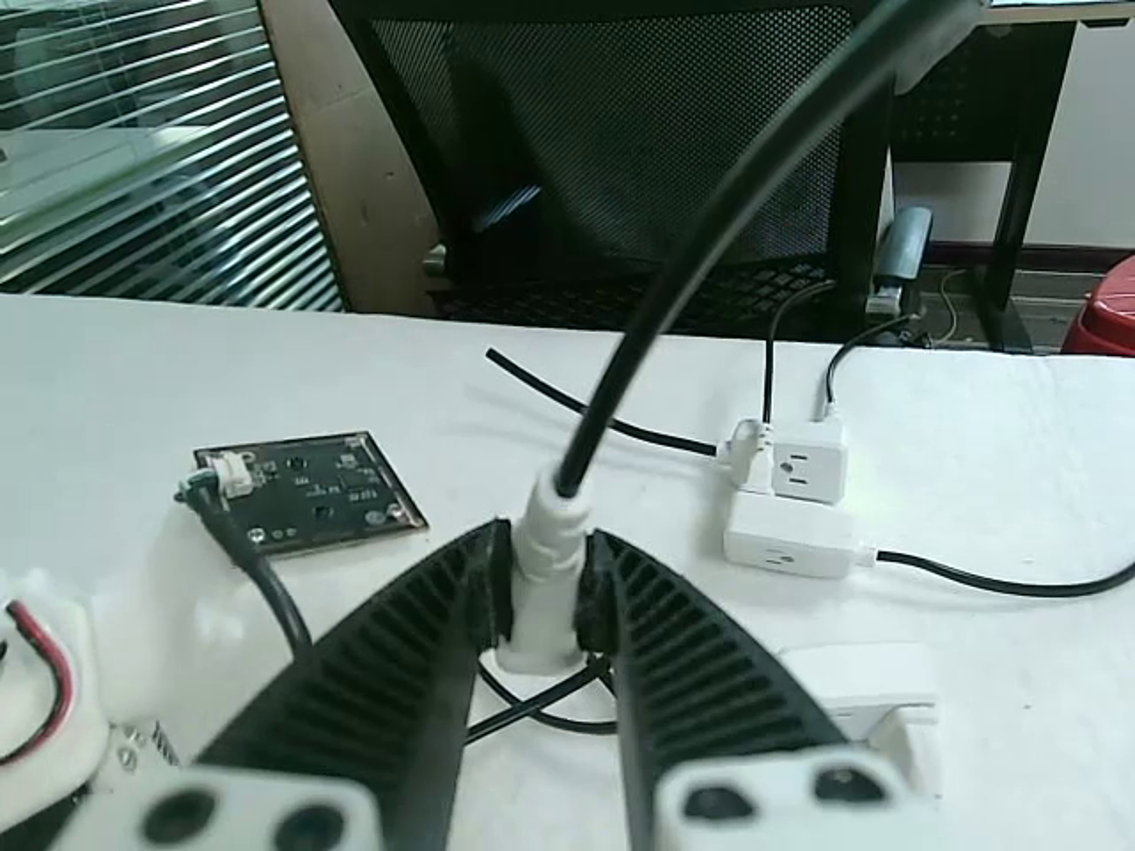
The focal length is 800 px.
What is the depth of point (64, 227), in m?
0.879
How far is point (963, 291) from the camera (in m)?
2.011
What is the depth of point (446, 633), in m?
0.105
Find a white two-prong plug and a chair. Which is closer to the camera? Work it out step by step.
White two-prong plug: pixel (545, 571), depth ~ 12.8 cm
Chair: pixel (619, 142), depth ~ 67.4 cm
Compare the depths: 12.8 < 67.4
Answer: white two-prong plug
